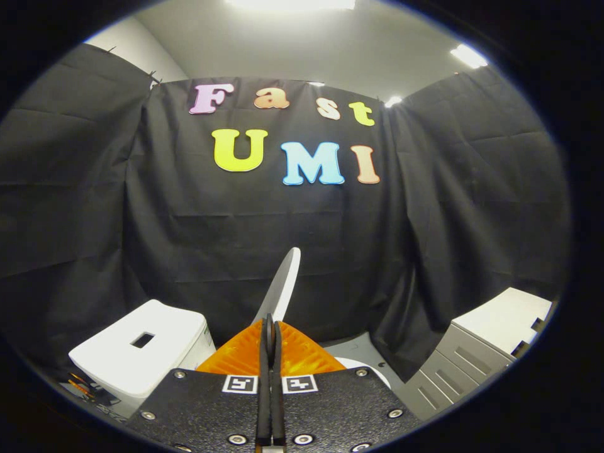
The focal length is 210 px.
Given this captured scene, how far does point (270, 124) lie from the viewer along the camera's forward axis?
1183mm

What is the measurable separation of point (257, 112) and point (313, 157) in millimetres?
526

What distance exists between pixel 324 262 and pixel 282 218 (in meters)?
0.379

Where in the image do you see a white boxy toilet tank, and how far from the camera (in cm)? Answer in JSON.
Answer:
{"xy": [143, 352], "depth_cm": 22.0}

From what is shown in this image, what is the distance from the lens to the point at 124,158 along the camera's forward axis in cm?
77.0

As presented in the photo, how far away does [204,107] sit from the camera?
1040mm

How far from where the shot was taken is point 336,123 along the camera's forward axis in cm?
129.1

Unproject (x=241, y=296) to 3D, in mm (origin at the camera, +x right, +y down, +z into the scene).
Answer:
(-326, 444, 1052)

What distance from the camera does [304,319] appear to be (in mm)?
1143

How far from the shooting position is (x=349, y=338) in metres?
1.209

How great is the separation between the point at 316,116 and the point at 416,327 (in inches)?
67.47

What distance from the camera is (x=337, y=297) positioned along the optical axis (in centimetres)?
121.7

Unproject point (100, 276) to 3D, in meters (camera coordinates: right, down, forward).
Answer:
(-0.896, 0.253, 0.569)

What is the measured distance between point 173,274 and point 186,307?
0.764 ft

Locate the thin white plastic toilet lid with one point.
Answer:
(282, 286)

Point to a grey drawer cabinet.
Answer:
(470, 358)

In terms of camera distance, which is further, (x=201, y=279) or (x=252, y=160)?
(x=252, y=160)

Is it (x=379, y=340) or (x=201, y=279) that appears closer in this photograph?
(x=201, y=279)

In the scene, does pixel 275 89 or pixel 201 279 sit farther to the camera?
pixel 275 89

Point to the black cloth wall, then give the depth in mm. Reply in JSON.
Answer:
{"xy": [193, 233], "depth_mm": 986}

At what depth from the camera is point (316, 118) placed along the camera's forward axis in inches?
49.23
